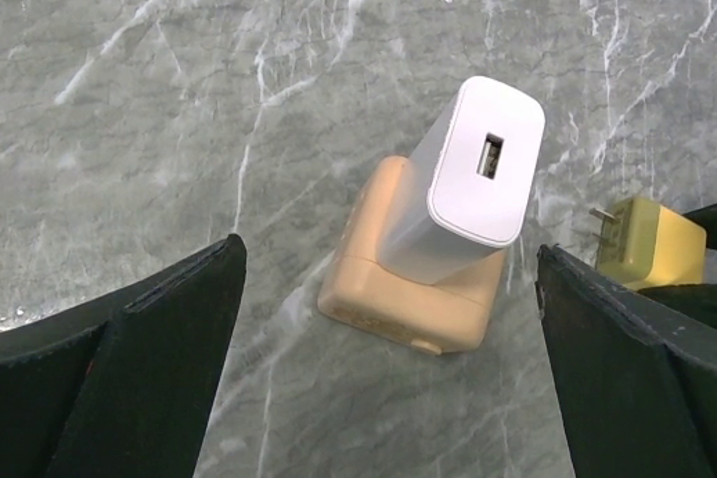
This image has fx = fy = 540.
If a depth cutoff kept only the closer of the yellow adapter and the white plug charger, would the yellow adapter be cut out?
yes
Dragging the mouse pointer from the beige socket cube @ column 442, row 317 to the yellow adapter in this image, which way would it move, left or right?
right
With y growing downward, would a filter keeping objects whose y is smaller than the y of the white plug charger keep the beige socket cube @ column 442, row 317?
no
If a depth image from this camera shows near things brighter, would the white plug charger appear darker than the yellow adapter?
no
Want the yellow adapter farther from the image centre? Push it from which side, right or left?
left
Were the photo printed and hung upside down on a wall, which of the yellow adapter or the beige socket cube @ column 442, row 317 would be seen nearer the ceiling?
the beige socket cube
